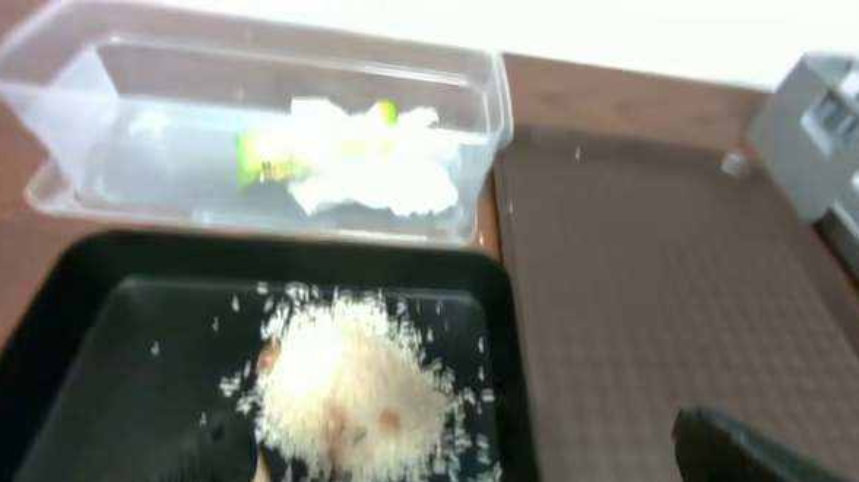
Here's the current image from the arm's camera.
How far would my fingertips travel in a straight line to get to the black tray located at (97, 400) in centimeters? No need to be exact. 26 cm
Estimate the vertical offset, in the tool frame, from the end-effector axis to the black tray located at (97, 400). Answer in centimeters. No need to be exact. 11 cm down
